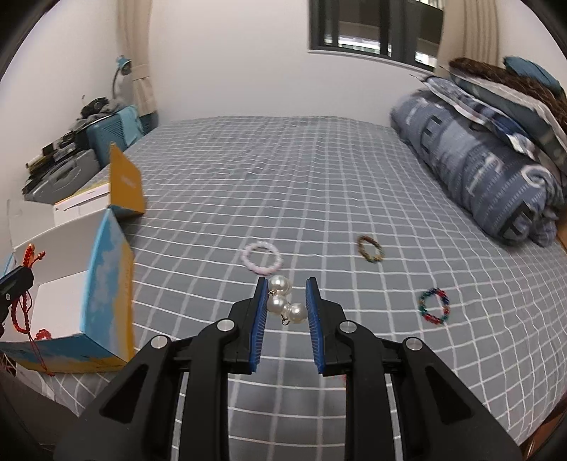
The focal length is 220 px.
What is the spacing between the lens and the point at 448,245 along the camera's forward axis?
15.00 inches

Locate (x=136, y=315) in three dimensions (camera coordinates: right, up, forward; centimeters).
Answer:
(-23.6, -13.1, 25.7)

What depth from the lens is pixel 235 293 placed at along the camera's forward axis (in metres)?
0.303

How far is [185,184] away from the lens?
1.968 ft

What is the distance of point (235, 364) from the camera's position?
61 mm

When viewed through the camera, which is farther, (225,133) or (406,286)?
(225,133)

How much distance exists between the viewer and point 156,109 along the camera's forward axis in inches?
41.66

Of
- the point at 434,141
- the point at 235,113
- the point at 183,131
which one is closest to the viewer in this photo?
the point at 434,141

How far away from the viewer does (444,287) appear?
298 mm

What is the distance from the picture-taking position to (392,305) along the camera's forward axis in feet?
0.938

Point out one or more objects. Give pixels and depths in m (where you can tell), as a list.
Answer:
- white bead bracelet (262, 257)
- pearl ornament (284, 303)
- folded quilt (478, 170)
- multicoloured bracelet (434, 307)
- brown bead bracelet (369, 249)
- grey checked bedsheet (319, 199): 0.537 m

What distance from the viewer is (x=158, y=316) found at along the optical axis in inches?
10.25

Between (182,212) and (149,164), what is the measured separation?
0.498 meters

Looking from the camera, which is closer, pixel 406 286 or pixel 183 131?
pixel 406 286

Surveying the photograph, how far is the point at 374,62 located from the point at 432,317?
1145 millimetres

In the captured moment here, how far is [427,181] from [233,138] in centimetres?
81.6

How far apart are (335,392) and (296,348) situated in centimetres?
7.5

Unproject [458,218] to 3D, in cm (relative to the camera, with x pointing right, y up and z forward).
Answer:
(47.2, 3.5, 47.8)
